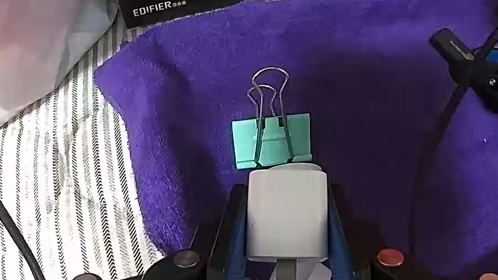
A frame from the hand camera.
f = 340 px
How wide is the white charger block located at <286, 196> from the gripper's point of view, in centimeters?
2.5 cm
